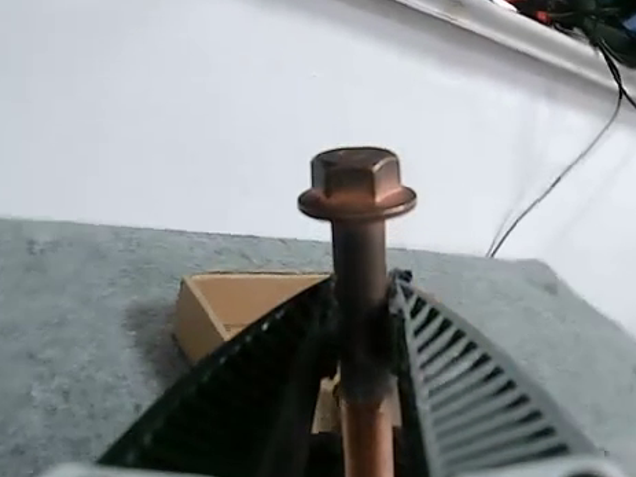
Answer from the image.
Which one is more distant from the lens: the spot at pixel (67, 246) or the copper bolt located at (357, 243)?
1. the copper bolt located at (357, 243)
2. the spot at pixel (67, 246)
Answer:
2. the spot at pixel (67, 246)
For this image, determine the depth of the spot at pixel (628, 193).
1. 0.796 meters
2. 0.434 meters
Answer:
1. 0.796 meters
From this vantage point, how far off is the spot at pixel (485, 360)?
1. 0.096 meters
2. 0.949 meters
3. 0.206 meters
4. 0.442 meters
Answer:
1. 0.096 meters
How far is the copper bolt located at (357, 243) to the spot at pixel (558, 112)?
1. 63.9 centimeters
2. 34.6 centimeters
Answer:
1. 63.9 centimeters
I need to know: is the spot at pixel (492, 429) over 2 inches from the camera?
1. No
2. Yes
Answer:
2. Yes
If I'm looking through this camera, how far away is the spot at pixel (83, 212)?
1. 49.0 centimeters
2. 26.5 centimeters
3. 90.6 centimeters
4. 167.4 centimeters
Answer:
1. 49.0 centimeters
